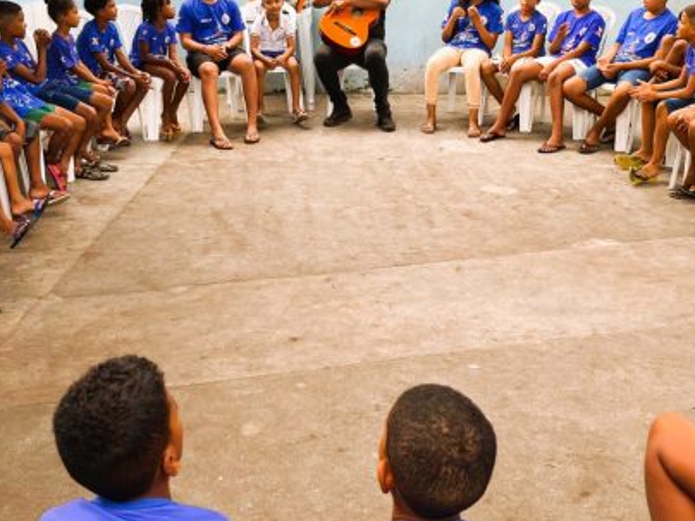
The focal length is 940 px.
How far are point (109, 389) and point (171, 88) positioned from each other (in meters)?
5.49

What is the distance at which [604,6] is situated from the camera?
7.67 meters

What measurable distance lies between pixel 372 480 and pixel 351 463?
0.34 feet

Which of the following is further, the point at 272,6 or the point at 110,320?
the point at 272,6

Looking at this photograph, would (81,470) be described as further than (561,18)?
No

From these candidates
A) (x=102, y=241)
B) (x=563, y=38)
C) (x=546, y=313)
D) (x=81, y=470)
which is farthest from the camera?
(x=563, y=38)

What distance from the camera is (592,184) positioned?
210 inches

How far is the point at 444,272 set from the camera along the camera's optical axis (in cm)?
400

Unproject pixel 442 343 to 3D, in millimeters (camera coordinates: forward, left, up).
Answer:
(3315, -339, -293)

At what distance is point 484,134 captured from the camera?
6.56 metres

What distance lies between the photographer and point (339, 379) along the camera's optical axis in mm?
3057

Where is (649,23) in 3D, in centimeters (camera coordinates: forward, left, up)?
(597, -193, 152)

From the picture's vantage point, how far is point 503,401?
2.90 metres

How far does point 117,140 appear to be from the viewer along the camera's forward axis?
631cm

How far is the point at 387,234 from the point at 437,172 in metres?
1.26

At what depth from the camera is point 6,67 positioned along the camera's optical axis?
5317 millimetres

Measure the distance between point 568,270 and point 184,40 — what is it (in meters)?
3.73

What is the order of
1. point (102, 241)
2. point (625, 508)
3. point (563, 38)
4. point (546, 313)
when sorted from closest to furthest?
point (625, 508)
point (546, 313)
point (102, 241)
point (563, 38)

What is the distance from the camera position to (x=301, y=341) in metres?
3.36

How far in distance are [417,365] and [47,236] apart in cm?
228

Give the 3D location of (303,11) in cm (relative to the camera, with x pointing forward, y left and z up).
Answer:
(740, 34, 196)

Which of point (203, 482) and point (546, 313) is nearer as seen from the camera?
point (203, 482)

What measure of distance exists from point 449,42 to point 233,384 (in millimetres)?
4590
